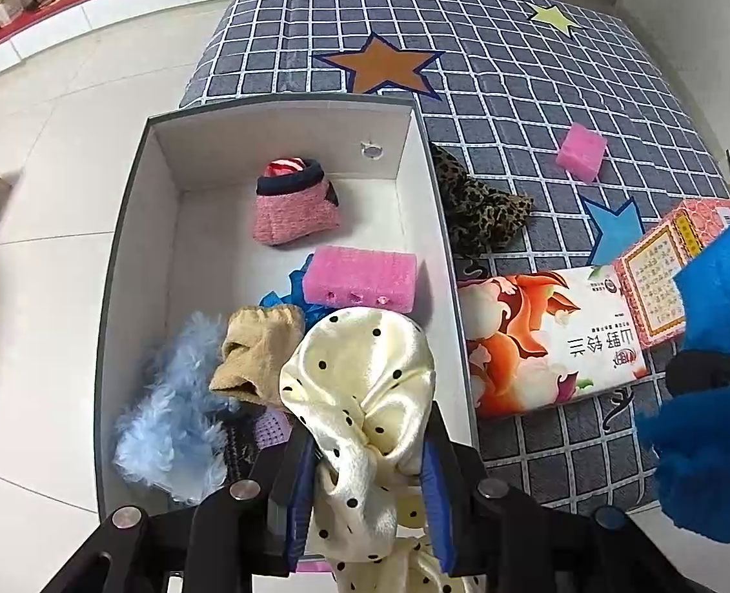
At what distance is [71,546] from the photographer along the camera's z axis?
626mm

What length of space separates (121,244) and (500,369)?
24.3cm

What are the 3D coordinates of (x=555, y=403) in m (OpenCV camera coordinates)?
(0.122, 0.068, 0.227)

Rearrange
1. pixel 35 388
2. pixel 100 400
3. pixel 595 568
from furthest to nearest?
pixel 35 388, pixel 100 400, pixel 595 568

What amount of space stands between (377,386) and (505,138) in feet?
1.203

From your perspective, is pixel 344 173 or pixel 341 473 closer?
pixel 341 473

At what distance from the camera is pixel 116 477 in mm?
169

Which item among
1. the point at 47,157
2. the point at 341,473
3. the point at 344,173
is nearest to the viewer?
the point at 341,473

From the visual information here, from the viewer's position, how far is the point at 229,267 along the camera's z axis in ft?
0.995

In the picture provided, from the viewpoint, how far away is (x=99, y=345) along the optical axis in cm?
18.2

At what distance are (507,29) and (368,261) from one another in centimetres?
48.9

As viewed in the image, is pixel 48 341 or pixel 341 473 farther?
pixel 48 341

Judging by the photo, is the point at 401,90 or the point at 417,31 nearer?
the point at 401,90

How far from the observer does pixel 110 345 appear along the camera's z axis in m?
0.190

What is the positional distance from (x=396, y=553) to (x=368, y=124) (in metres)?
0.280

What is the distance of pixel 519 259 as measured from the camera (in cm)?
32.8

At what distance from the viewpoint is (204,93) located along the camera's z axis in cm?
37.4

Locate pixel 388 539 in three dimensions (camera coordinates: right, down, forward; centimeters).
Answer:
(0.6, 6.0, 8.5)

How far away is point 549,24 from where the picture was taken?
0.497 m

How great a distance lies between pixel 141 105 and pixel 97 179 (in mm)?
333

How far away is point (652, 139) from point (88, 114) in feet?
5.460

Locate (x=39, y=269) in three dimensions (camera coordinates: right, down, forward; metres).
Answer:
(-0.966, -0.093, 0.882)

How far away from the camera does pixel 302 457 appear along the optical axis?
8.8cm
